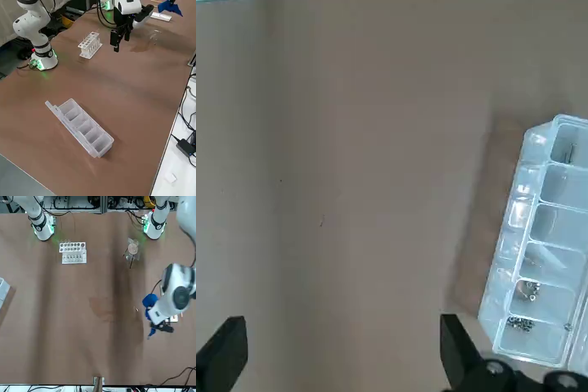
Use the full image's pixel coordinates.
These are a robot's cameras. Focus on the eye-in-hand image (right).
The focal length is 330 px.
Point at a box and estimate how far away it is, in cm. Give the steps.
Position in the image: (554, 268)
Edge pixels: (552, 367), (583, 120)
Size in pixels = sqrt((583 - 552)^2 + (367 - 120)^2) = 249 px
True size: about 35.8 cm
Distance = focal length * true size / size in pixels = 330 * 35.8 / 249 = 47.4 cm
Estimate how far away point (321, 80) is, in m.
0.535
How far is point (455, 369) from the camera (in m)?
0.113
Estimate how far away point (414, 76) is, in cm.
53.3
